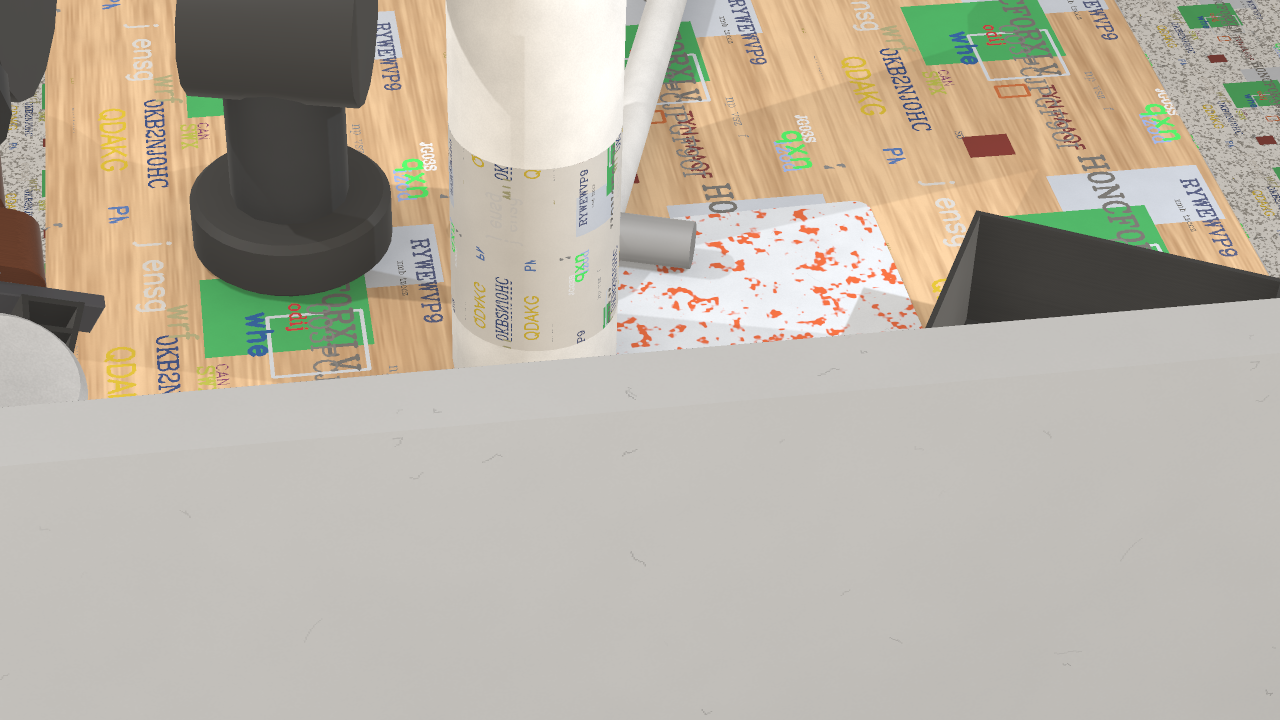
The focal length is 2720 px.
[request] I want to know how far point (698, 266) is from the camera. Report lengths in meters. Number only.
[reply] 1.53
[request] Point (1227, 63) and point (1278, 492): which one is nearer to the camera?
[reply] point (1278, 492)
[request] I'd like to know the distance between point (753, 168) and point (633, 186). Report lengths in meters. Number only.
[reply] 0.07
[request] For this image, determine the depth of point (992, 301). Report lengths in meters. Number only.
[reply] 1.48
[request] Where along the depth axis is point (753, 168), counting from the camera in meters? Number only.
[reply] 1.61
